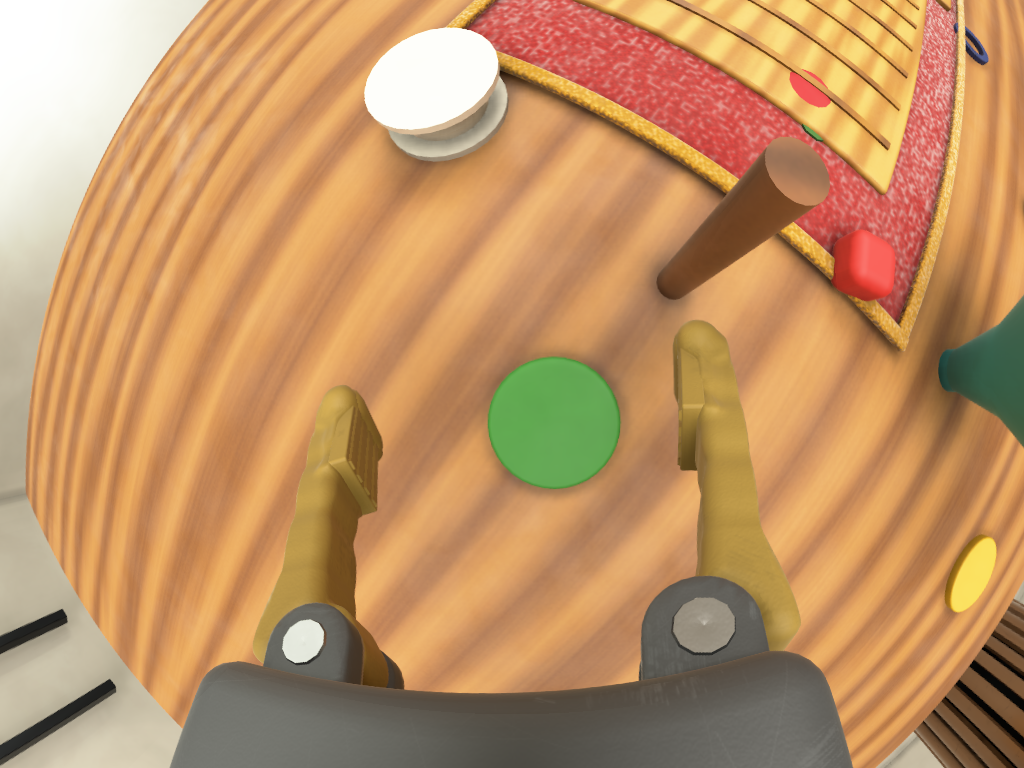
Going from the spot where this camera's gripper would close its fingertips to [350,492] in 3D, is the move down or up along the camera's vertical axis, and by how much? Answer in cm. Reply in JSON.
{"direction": "down", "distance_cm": 2.9}

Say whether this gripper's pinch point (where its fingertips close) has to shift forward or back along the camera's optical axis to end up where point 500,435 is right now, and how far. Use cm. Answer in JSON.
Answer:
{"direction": "forward", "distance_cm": 5.2}

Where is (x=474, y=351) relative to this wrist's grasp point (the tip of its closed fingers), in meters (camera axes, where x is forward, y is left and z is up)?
(0.061, 0.019, 0.017)

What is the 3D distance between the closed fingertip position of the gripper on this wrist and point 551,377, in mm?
51

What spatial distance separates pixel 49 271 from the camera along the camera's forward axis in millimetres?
718

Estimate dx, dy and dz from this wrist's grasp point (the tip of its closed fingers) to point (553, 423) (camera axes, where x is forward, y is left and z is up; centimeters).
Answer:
(4.8, -1.7, -1.6)

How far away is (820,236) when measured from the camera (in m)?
0.17

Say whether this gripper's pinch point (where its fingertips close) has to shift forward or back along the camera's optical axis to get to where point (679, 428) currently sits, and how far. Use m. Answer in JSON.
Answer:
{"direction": "back", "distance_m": 0.040}

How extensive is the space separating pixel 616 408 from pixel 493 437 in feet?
0.18

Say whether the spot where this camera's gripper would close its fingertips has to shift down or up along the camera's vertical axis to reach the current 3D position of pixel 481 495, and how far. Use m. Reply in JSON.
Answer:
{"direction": "down", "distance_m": 0.052}

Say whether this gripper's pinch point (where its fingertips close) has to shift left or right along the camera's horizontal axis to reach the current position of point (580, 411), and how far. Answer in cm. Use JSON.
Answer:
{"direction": "right", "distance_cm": 2.9}

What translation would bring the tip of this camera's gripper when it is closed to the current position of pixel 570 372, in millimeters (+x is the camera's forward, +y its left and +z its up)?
(47, -24, 7)

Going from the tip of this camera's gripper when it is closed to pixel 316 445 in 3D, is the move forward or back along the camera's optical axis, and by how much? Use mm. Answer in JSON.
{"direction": "back", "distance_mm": 21}

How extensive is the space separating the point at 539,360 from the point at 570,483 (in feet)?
0.19

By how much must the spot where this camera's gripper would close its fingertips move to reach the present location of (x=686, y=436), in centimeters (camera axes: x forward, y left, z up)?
(-4.0, -4.1, -1.1)

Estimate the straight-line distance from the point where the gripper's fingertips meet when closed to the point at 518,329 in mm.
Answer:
63

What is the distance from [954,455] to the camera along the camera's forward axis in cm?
15.6

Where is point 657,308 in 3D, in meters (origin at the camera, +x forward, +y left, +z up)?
(0.184, -0.067, 0.035)

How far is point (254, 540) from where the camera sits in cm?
22.1

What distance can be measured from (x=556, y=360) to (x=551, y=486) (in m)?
0.06
